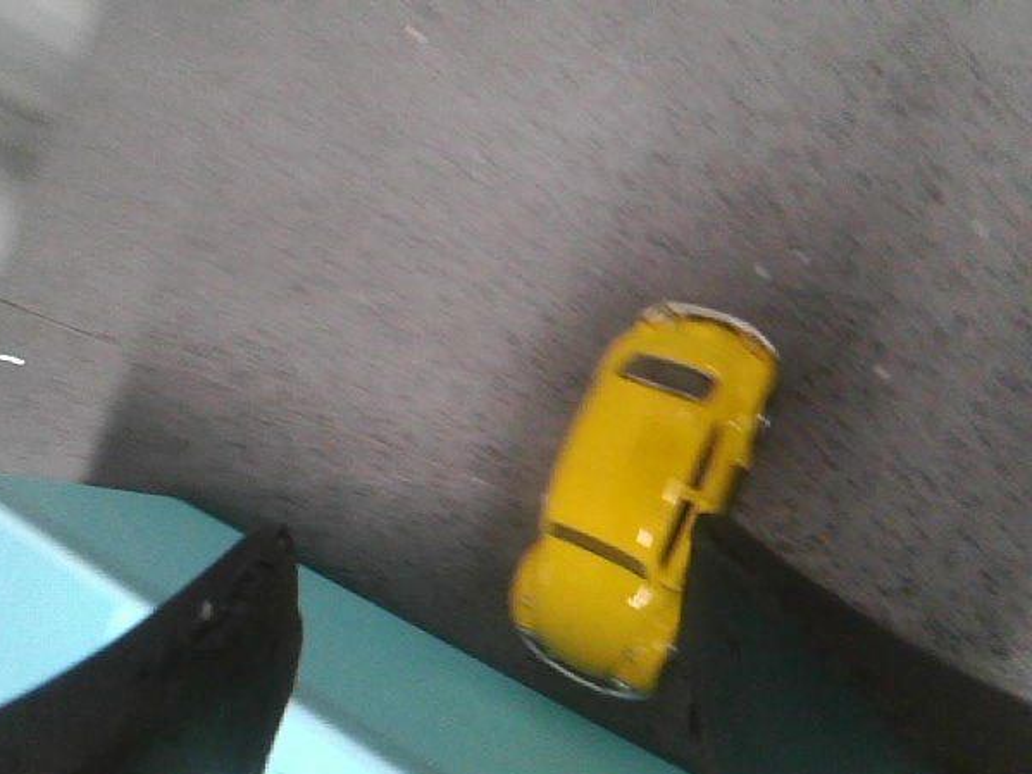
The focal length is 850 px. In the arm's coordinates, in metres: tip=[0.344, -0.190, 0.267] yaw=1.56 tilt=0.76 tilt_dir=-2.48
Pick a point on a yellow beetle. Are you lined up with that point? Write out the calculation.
Yellow beetle: at (671, 421)
Going straight down, the gripper lands at: (723, 599)
Offset right in the image ≈ -0.003 m
Offset up in the image ≈ 0.045 m
Image right, in the arm's axes = (cos(yaw), sin(yaw)) = (cos(1.56), sin(1.56)) = (0.011, 1.000)
Image up, in the arm's axes = (-sin(yaw), cos(yaw)) = (-1.000, 0.011)
Move = offset right × image right + offset up × image up = -0.003 × (0.011, 1.000) + 0.045 × (-1.000, 0.011) = (-0.045, -0.003) m
Goal = tip + move = (0.344, -0.190) + (-0.045, -0.003) = (0.299, -0.193) m
Length of the move = √((-0.045)² + (-0.003)²) = 0.045 m
Lined up (within 0.02 m)? 0.045 ≥ 0.02, so no
